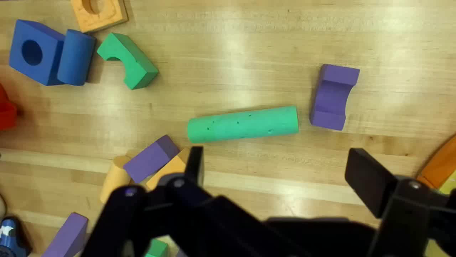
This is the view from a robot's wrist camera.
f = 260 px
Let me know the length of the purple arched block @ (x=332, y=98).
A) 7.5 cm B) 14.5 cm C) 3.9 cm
A) 7.5 cm

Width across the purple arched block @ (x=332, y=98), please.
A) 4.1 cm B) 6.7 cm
A) 4.1 cm

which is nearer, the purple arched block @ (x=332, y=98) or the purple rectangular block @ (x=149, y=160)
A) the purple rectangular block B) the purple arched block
B) the purple arched block

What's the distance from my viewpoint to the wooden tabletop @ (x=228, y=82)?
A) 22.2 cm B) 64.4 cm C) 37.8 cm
C) 37.8 cm

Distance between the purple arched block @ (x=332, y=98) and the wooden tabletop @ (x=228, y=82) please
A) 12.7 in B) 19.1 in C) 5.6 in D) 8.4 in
C) 5.6 in

